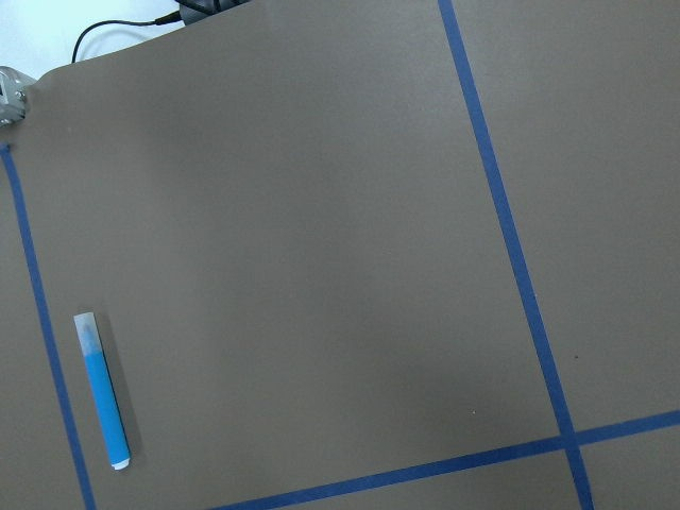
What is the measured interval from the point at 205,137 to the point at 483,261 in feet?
0.82

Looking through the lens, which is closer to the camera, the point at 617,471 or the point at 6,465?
the point at 617,471

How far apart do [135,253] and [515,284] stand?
0.31 meters

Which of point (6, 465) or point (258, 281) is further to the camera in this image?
point (6, 465)

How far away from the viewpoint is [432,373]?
0.38 meters

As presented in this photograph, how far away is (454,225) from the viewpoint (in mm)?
379

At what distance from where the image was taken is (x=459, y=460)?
37.2cm

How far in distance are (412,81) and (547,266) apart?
17.7cm

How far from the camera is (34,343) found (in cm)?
43.4

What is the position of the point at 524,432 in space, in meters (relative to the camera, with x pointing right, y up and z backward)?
(0.137, -0.134, -0.365)

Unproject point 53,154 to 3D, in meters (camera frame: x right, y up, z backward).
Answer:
(-0.256, 0.088, -0.437)

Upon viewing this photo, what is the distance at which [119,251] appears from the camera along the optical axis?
0.42 m

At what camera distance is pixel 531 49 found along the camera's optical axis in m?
0.37

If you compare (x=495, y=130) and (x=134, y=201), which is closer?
(x=495, y=130)

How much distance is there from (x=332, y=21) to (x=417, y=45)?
0.238 ft

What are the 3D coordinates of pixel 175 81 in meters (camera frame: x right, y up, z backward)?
(-0.141, 0.148, -0.420)

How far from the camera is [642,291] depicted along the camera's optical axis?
354 millimetres

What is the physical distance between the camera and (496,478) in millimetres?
367

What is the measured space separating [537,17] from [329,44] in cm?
16.1

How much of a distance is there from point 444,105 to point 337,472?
0.30 m

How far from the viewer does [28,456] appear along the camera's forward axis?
0.43 metres
